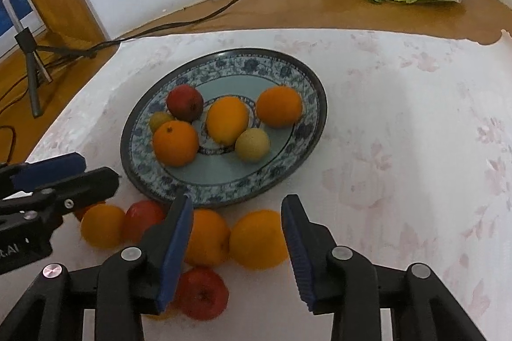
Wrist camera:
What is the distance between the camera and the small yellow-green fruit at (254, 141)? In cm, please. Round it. 18cm
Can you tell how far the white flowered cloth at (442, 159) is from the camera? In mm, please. 156mm
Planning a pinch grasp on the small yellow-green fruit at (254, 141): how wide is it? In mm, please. 25mm
